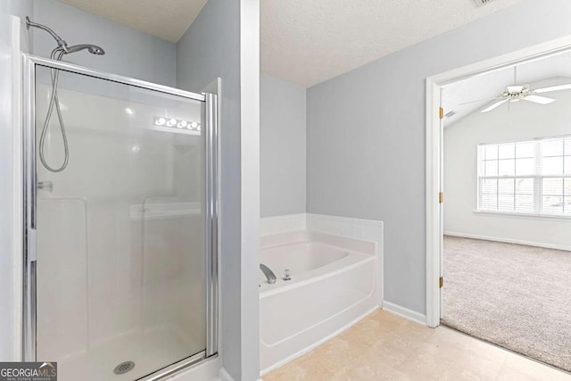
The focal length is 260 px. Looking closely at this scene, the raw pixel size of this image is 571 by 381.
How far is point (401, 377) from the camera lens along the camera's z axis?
5.18 ft

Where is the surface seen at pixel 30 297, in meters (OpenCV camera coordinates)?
(-1.06, 0.45, 1.09)

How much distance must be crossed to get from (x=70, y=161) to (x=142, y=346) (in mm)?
1092

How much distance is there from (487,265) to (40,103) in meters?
4.94

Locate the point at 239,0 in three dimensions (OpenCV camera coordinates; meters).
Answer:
(-0.25, -1.03, 1.42)

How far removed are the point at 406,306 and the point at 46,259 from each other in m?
2.55

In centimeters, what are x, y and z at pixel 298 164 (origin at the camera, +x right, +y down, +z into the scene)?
(16, -32, 321)

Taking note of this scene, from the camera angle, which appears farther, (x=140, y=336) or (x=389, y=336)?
(x=389, y=336)

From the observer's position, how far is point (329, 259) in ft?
9.26

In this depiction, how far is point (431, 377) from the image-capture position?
158 cm

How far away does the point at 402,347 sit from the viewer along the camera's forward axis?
187 cm

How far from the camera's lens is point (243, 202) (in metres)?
1.43

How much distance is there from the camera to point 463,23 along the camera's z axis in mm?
1921

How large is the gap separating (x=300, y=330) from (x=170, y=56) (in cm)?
252

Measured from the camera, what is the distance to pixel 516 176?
5.09 metres

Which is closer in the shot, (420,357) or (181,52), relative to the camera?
(420,357)

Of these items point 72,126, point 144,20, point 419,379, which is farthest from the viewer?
point 144,20

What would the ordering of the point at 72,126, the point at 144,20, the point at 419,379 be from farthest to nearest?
1. the point at 144,20
2. the point at 419,379
3. the point at 72,126

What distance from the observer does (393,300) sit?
7.88 ft

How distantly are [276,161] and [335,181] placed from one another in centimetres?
70

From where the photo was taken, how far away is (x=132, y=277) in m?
1.54

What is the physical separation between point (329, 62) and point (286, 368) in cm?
260

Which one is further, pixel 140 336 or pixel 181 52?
pixel 181 52
